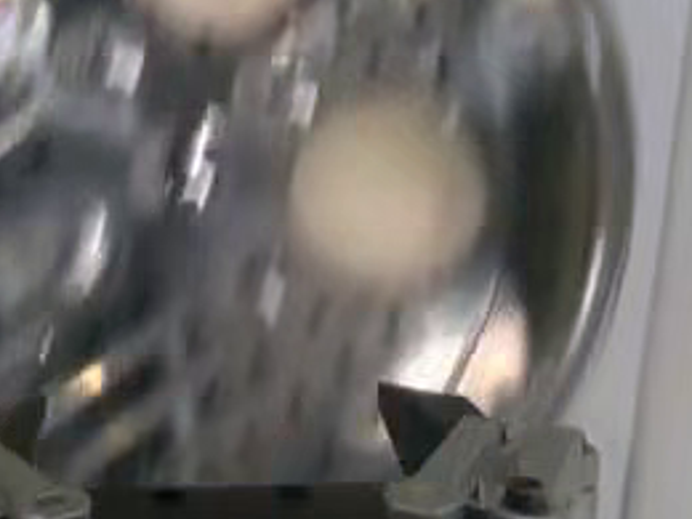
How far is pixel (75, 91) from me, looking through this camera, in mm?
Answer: It's roughly 327 mm from the lens.
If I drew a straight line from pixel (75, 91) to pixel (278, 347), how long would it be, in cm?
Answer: 12.8 cm
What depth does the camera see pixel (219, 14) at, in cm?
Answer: Depth: 31.3 cm.
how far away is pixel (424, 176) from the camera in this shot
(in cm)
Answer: About 34.3 cm.
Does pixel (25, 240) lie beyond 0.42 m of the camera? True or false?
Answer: false
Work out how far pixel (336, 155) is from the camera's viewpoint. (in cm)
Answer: It's roughly 34.5 cm from the lens.
